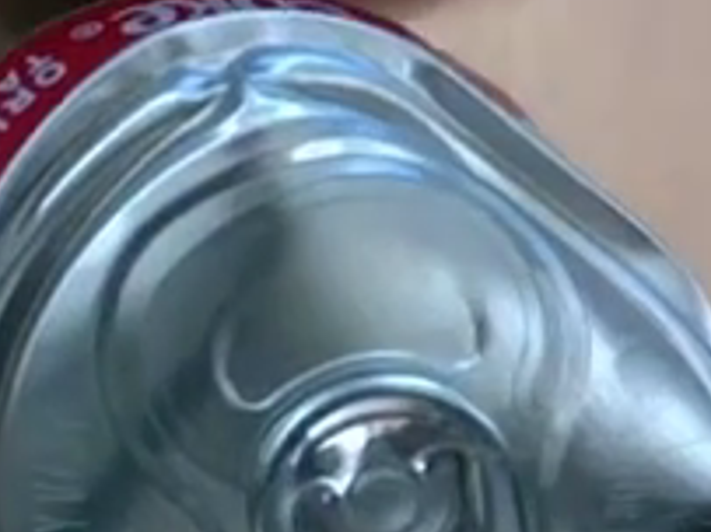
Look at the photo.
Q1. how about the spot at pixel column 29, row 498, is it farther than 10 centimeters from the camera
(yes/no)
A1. no

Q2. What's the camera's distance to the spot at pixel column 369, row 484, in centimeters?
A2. 6.8

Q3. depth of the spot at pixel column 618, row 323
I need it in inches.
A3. 2.9

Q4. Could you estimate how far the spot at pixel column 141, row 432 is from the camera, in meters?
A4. 0.065

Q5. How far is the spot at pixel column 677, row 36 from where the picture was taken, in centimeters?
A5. 39.4

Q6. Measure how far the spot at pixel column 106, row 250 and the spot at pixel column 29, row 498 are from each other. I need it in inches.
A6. 0.6

